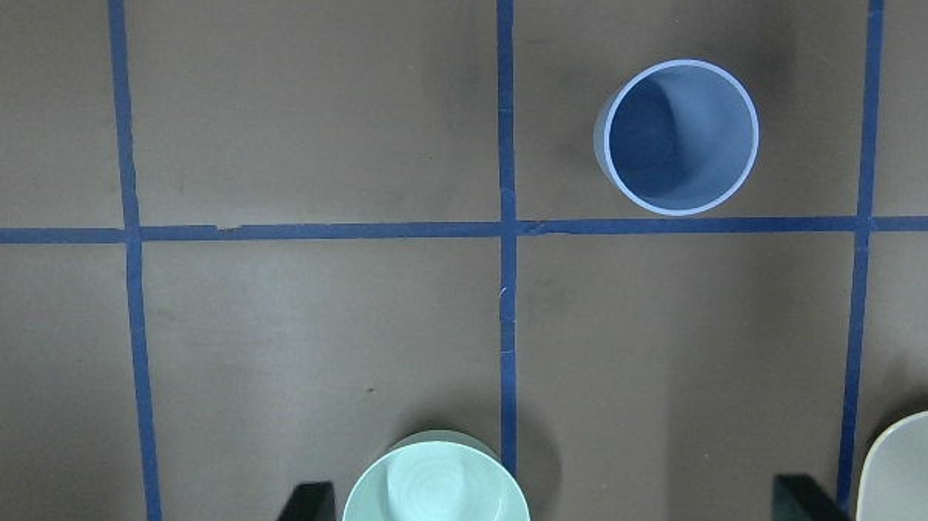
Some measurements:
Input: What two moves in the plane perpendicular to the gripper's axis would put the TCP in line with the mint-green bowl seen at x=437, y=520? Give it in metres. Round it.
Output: You'd move 0.05 metres left and 0.18 metres down.
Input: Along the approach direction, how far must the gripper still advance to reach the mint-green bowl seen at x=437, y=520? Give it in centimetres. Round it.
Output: Approximately 32 centimetres.
